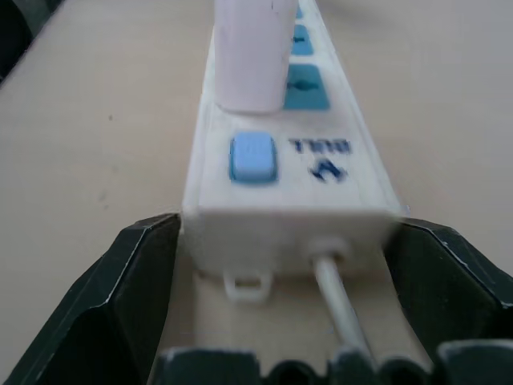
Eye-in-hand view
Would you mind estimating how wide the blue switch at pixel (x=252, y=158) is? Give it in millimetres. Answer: Around 14 mm, I'd say.
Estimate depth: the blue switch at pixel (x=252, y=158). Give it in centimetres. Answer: 9 cm, roughly.
